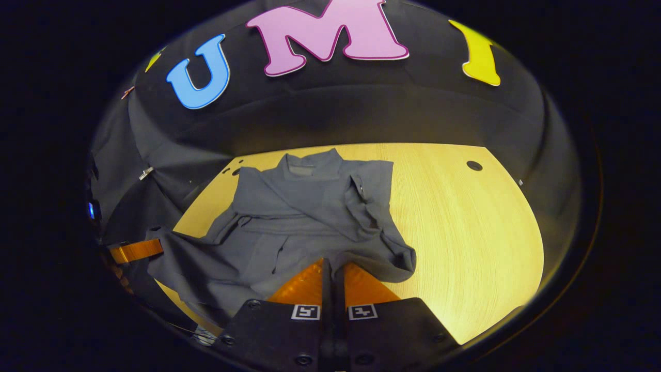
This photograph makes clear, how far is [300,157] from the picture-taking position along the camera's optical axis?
564 millimetres

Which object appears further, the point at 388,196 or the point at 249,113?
the point at 249,113

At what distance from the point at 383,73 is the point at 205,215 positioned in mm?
676

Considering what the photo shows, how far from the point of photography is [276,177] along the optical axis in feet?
1.517

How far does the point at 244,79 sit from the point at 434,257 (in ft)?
2.114

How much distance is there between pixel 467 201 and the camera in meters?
0.282

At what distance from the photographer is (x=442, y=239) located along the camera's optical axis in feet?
0.780

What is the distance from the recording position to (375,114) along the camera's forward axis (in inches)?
16.51

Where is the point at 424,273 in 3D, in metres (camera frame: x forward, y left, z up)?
(0.202, -0.147, -0.149)

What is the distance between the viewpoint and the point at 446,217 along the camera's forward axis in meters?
0.270

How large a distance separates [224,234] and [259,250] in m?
0.109

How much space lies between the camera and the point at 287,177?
451 mm

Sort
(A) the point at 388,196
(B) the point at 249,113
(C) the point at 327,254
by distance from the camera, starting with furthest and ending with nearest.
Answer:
(B) the point at 249,113
(A) the point at 388,196
(C) the point at 327,254

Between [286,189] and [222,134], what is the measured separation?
43.3cm

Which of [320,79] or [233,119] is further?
[233,119]

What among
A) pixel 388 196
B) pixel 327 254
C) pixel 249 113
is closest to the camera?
pixel 327 254

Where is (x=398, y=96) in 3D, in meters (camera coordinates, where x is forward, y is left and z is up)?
(0.348, -0.177, 0.281)

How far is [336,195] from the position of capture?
0.357 meters

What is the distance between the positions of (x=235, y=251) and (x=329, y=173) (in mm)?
320

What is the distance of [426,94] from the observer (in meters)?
0.315

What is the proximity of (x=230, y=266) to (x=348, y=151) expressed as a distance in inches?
19.66

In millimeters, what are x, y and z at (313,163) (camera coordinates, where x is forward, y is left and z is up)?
(491, 54, 94)
